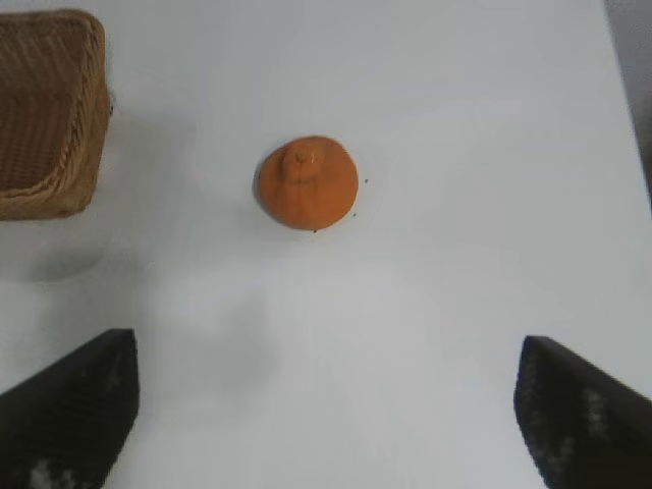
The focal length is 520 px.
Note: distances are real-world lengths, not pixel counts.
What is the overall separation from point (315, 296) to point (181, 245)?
12.6 cm

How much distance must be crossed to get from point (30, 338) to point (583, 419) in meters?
0.444

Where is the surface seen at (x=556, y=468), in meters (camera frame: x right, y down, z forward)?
(0.045, 0.047, 0.105)

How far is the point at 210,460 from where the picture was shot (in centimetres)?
38.6

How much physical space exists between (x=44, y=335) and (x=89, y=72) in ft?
0.721

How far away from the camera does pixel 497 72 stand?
52.2 cm

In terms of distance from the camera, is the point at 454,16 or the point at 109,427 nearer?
the point at 109,427

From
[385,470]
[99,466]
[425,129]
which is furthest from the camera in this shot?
[425,129]

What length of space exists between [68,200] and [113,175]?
62mm

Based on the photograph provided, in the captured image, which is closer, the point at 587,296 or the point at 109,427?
the point at 109,427

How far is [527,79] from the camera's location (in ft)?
1.696

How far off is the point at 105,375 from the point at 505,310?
371 mm

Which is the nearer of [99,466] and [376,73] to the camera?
[99,466]

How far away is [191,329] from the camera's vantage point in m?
0.425

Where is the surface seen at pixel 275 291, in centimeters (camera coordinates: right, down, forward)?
(-4.5, 4.9, 43.5)

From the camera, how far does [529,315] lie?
0.421 m

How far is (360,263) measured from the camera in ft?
1.450

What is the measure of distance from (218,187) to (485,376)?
277mm

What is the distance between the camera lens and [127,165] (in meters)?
0.487

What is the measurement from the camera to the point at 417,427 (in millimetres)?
389

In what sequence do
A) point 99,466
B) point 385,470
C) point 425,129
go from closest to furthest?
point 99,466 → point 385,470 → point 425,129

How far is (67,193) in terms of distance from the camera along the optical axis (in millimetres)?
419

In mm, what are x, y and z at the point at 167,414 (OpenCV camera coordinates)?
(-123, 138, 401)
